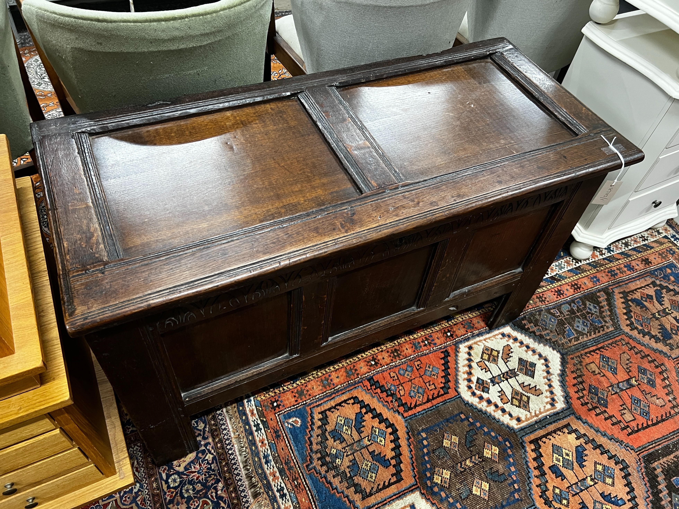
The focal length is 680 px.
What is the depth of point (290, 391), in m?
1.84
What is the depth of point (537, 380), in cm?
191.6
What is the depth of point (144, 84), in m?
1.54
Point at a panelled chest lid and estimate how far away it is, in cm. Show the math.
Pixel: (297, 173)
Opposite edges: (53, 226), (591, 112)
Size in the image = √((591 - 53)² + (226 - 112)²) = 550 px
Real size ≈ 114.0 cm
Depth = focal length × real size / size in the image = 680 × 114.0 / 550 = 140.9 cm
